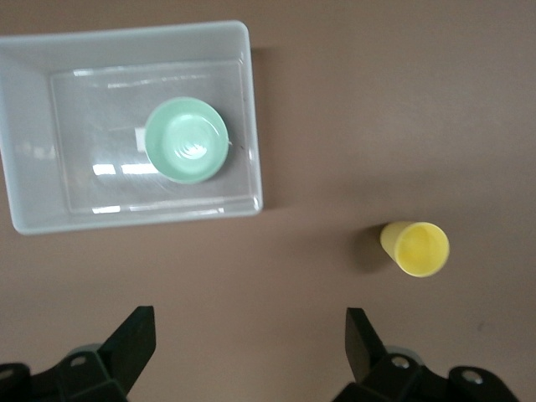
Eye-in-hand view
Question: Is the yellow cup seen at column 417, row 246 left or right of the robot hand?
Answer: right

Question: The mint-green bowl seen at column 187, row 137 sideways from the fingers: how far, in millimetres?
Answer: left 119

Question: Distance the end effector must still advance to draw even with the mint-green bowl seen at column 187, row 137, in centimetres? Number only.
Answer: 35.0

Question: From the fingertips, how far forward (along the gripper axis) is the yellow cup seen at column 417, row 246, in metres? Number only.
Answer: 0.332

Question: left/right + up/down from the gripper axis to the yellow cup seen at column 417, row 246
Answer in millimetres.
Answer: right 236, down 32

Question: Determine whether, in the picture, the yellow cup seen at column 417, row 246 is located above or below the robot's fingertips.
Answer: above

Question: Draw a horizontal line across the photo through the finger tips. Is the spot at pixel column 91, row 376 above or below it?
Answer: below

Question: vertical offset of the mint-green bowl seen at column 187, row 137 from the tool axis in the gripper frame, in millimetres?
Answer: up 135

